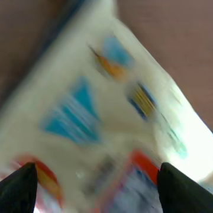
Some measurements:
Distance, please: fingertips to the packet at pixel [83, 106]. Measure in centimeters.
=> approx. 4.9 centimetres
